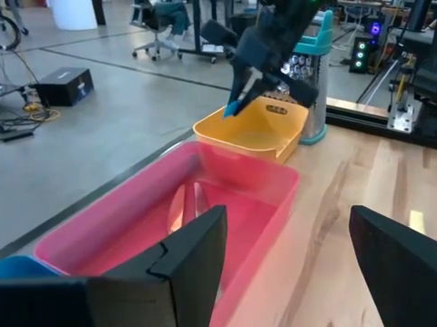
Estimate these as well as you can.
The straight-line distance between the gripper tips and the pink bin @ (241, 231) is 0.30 meters.
